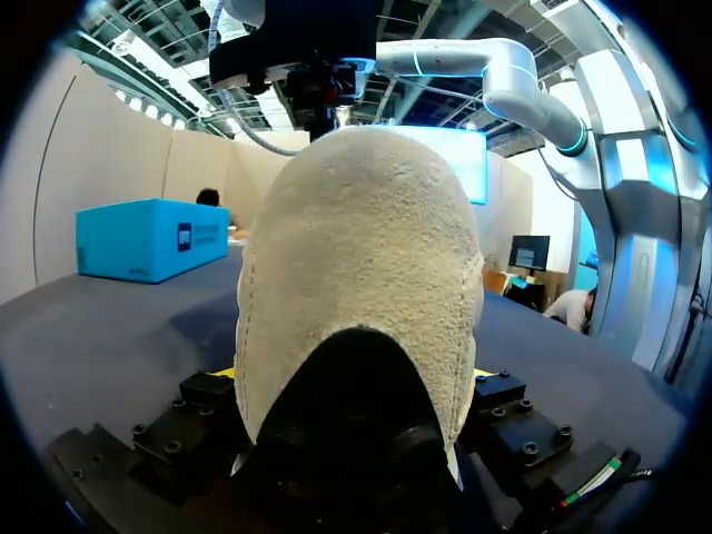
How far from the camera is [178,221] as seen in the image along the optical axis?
0.346 meters

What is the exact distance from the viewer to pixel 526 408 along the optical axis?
0.168 feet

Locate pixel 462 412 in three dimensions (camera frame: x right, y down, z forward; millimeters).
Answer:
(29, 38, 51)

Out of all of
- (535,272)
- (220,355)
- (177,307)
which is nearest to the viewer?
(220,355)

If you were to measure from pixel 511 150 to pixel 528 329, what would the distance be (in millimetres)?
4312

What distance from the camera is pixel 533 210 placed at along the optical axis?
243.4cm

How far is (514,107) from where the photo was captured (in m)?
0.280

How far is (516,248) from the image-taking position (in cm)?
221.4

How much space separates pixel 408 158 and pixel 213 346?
0.636 ft

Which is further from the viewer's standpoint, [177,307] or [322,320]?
[177,307]

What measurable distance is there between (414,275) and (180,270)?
475mm

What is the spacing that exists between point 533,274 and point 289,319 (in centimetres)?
277.1

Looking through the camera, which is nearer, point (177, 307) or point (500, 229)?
point (177, 307)

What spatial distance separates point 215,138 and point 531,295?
3.706 m

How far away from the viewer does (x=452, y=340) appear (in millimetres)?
50

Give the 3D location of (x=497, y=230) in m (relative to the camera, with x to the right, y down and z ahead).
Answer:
(1.574, -0.456, 2.207)

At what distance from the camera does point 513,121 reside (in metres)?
0.329

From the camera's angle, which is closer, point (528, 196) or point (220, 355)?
point (220, 355)

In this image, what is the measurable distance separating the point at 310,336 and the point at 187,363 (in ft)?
0.495

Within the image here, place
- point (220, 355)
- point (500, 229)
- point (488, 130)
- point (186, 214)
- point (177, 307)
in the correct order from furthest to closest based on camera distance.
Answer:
point (488, 130) → point (500, 229) → point (186, 214) → point (177, 307) → point (220, 355)

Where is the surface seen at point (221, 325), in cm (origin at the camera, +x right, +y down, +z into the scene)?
(-13.2, 5.3, 20.5)

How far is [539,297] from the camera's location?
1.882 m

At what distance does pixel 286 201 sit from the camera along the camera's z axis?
5.6cm
